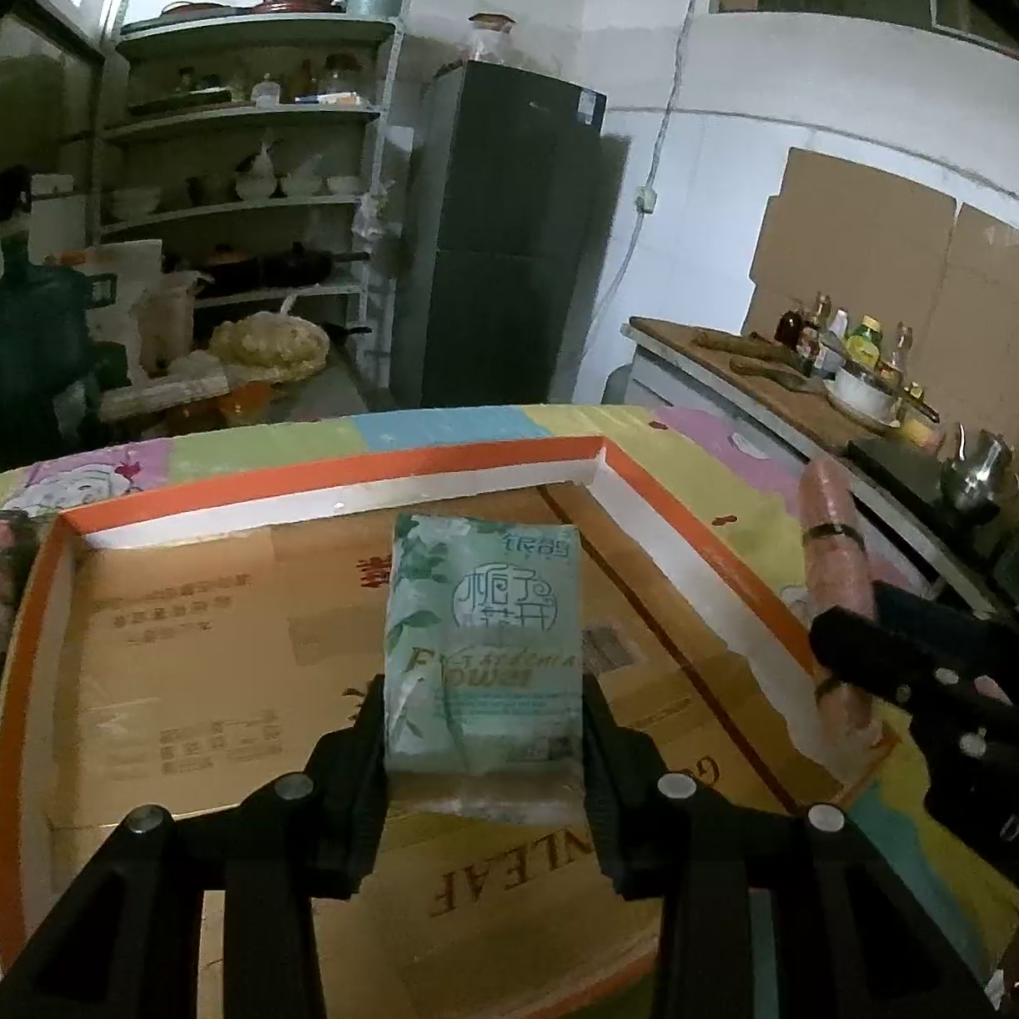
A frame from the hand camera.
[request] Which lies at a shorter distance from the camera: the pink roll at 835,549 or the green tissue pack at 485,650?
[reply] The green tissue pack
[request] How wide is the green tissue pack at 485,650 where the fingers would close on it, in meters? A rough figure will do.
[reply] About 0.04 m
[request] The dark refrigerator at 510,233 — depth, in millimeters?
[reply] About 1544 mm
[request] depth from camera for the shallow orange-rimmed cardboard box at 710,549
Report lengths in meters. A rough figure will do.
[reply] About 0.23 m
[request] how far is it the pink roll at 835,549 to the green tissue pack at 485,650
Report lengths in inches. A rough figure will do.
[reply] About 5 in
